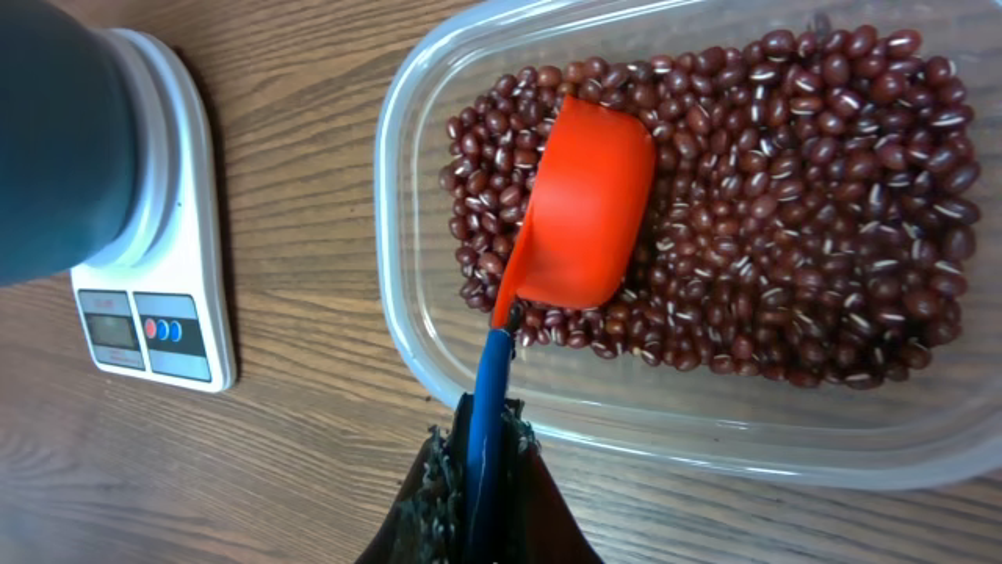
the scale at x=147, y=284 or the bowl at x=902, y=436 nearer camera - The bowl.
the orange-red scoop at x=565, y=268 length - 5.8 centimetres.
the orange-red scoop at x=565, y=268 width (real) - 3.2 centimetres.
